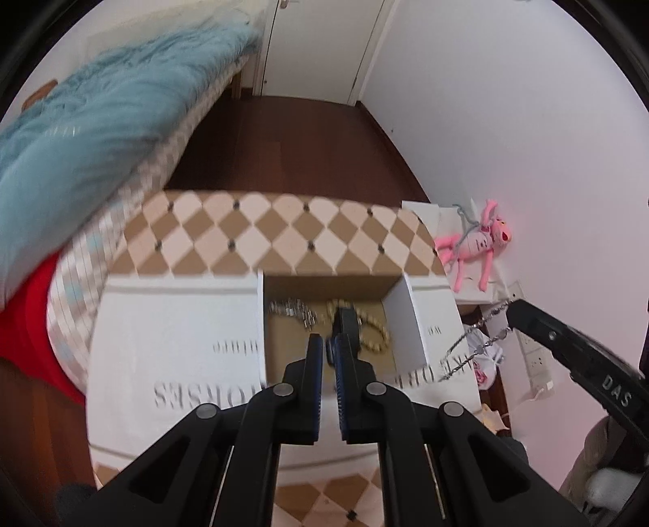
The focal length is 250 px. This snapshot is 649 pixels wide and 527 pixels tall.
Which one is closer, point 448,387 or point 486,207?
point 448,387

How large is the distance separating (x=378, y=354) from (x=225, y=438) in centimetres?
27.2

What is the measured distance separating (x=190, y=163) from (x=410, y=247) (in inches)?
46.75

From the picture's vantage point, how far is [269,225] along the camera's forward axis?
15.14 inches

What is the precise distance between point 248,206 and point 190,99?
0.426m

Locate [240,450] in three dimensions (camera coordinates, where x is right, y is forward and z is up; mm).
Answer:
(-25, 56, -51)

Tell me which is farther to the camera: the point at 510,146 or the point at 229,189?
the point at 229,189

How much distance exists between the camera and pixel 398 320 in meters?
0.312

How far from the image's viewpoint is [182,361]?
250 millimetres

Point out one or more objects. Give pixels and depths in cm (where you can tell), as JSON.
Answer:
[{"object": "silver chain", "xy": [475, 349]}, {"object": "desk", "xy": [284, 231], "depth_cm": 38.6}, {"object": "white box", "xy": [175, 345], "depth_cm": 25.7}, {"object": "silver bracelet", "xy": [290, 310]}, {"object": "gold bead bracelet", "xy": [379, 337]}]

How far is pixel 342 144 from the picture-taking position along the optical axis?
57.07 inches

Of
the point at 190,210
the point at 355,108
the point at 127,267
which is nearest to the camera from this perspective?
the point at 127,267

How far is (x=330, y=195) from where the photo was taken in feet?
3.770

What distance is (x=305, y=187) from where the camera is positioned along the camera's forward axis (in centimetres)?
113.8

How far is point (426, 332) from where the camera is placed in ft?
1.159

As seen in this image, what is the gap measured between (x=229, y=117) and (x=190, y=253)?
1568mm

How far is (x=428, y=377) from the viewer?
1.028 ft

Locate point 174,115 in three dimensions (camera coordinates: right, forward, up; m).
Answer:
(-0.343, 0.398, 0.363)
